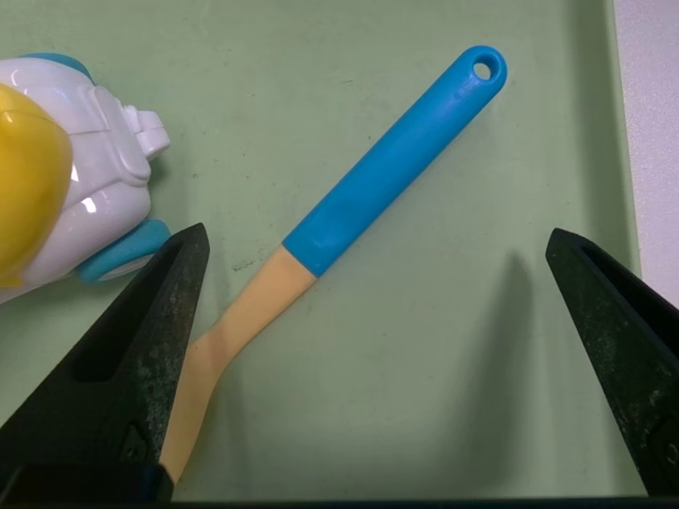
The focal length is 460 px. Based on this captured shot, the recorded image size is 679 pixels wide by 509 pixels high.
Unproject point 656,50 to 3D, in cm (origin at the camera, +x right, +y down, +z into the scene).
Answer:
(9.9, -6.4, 14.0)

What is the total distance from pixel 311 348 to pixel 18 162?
85 millimetres

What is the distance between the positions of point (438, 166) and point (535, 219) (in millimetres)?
34

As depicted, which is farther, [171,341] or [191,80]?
[191,80]

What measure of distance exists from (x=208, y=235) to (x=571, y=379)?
118mm

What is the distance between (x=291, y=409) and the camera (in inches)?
5.34

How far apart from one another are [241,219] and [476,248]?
71 mm

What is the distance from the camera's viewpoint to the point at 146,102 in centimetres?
13.5

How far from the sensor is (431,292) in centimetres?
13.7

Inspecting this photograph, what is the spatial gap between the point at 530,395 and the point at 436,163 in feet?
0.25

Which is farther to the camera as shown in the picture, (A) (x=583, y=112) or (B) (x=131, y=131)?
(A) (x=583, y=112)

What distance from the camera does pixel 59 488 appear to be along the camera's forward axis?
2.24 inches

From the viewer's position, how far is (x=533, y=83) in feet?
0.45

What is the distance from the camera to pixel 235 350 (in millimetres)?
130

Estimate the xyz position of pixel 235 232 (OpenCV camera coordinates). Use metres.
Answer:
(-0.031, -0.007, 0.136)

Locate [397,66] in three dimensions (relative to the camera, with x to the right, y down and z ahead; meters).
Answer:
(0.018, -0.057, 0.137)

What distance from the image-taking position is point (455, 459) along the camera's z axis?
0.14m

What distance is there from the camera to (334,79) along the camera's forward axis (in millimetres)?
136

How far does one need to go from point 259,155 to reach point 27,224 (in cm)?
6.3

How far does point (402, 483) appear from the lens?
13.7 centimetres
